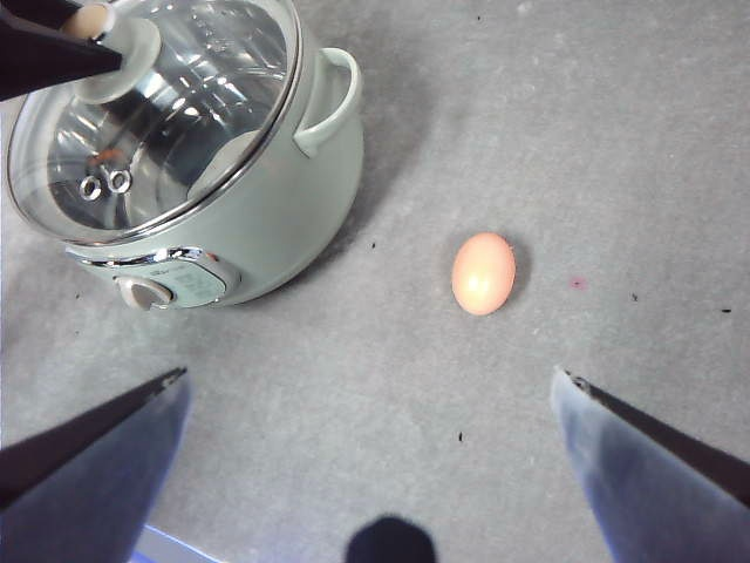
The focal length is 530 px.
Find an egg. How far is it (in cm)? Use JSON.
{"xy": [485, 263], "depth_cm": 35.6}
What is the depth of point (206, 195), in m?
0.320
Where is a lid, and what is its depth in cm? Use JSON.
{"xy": [118, 151], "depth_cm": 44.6}
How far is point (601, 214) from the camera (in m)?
0.380
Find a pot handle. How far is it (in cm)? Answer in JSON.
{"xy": [311, 135], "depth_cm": 33.6}
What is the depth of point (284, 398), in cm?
40.5
